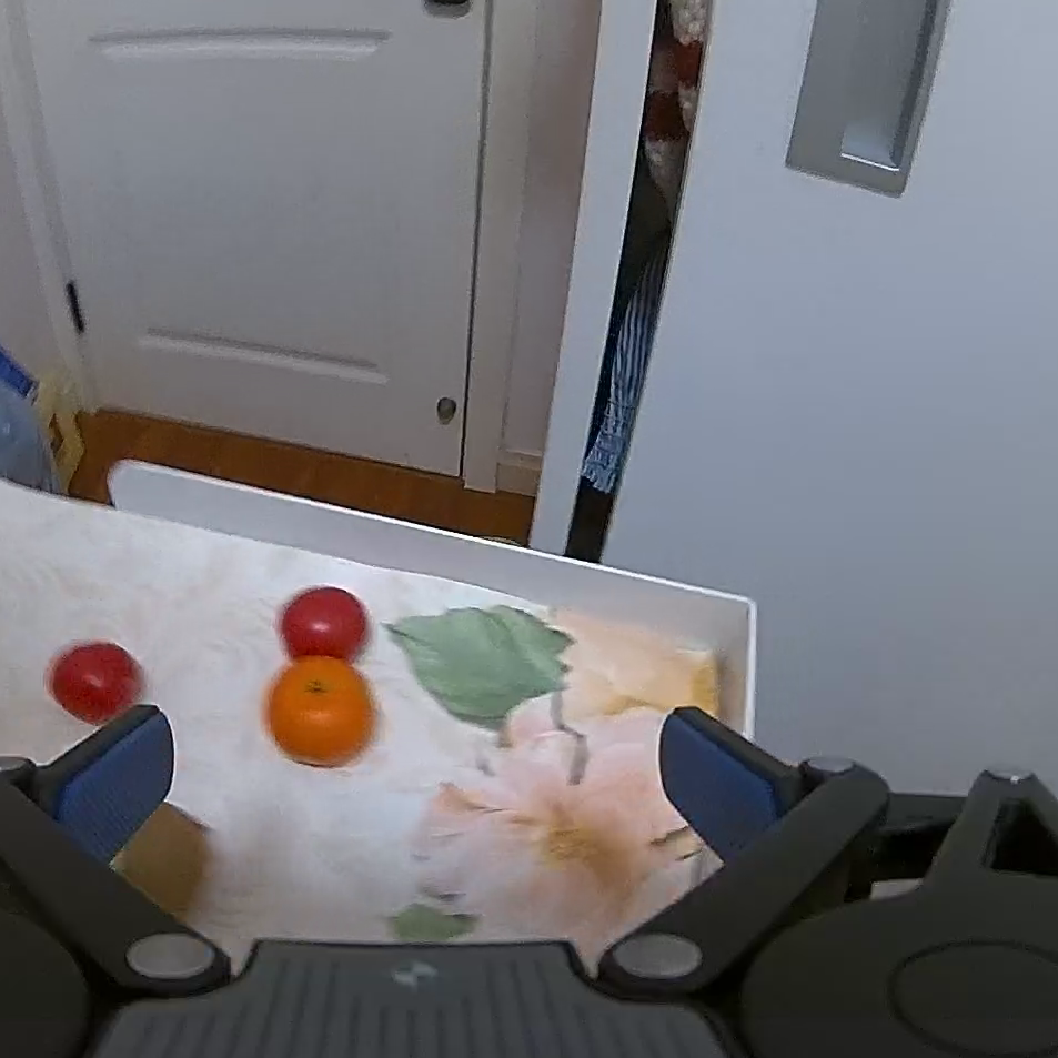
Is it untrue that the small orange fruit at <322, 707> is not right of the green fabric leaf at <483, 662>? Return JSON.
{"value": "no"}
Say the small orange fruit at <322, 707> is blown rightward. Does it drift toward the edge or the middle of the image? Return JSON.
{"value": "the middle"}
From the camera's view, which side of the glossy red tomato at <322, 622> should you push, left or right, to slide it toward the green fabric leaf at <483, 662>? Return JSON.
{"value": "left"}
